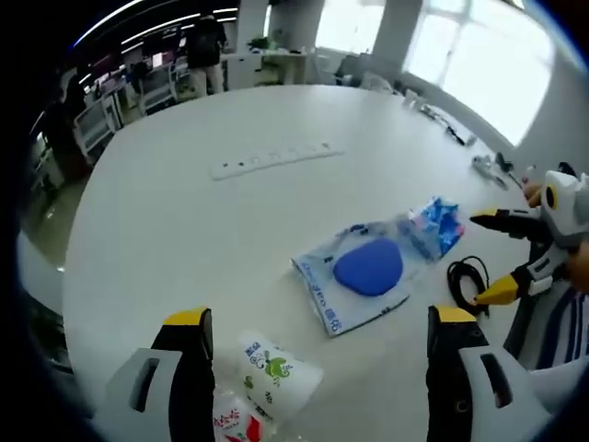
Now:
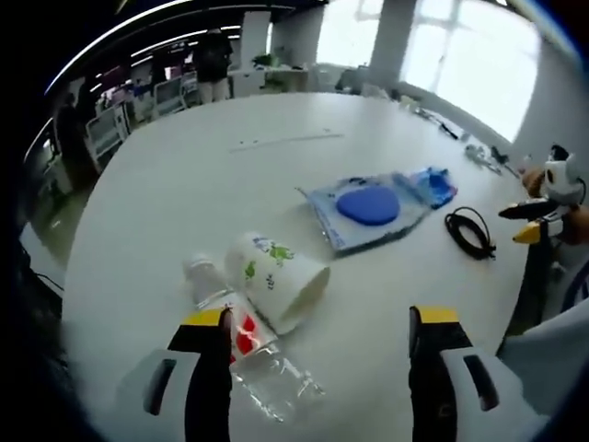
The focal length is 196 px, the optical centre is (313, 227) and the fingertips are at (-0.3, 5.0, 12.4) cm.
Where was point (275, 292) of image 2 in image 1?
[274, 406]
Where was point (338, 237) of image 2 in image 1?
[333, 317]
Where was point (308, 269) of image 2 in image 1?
[305, 388]
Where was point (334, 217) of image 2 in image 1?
[330, 288]
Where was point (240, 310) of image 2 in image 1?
[245, 414]
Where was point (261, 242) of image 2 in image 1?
[255, 354]
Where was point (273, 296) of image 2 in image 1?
[273, 408]
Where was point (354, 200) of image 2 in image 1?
[355, 263]
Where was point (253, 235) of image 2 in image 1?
[245, 341]
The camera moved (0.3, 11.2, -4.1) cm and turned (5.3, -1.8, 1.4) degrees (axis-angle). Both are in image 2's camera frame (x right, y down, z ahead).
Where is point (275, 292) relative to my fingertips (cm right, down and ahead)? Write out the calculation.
Same point in image 1: (274, 406)
Lens distortion: too large to triangulate
Depth by eye ~ 13.9 cm
Right of the camera ~ -2.8 cm
Down from the camera ~ 4.9 cm
Offset = (right, down, depth) - fingertips = (-2.8, 4.9, 13.9) - (-0.3, 5.0, 12.4) = (-2.5, -0.1, 1.5) cm
Is that point where the fingertips would close? maybe
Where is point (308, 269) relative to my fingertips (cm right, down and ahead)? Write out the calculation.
Same point in image 1: (305, 388)
Lens distortion: too large to triangulate
Depth by eye ~ 14.9 cm
Right of the camera = (x - centre x) * depth / focal length = (308 - 313) * 14.9 / 196 = -0.4 cm
Down from the camera = (y - centre y) * depth / focal length = (269 - 227) * 14.9 / 196 = 3.2 cm
Offset = (right, down, depth) - fingertips = (-0.4, 3.2, 14.9) - (-0.3, 5.0, 12.4) = (-0.1, -1.8, 2.5) cm
Is that point where the fingertips would close? no
